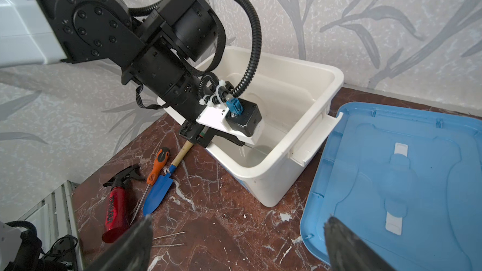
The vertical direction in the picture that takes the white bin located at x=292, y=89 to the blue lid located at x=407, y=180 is down.
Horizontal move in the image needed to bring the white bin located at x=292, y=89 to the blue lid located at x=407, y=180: right.
